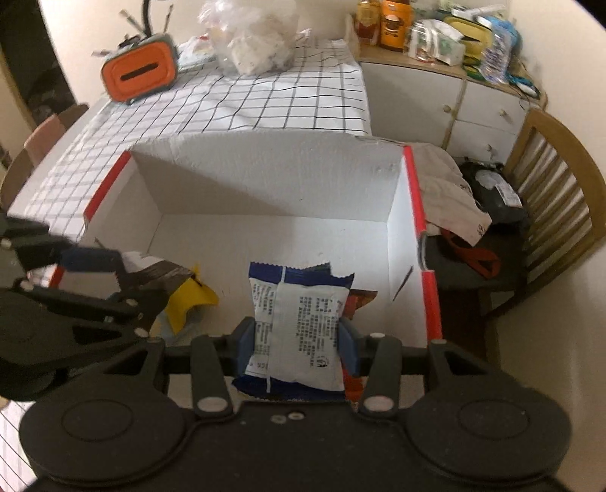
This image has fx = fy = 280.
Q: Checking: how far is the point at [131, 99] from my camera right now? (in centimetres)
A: around 54.6 centimetres
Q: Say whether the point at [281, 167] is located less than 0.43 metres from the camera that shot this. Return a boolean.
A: true
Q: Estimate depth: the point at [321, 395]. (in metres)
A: around 0.129 metres
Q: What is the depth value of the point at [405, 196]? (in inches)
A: around 8.1 inches
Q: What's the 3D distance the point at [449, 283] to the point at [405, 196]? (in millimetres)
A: around 481 millimetres
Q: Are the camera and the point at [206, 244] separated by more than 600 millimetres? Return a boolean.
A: false
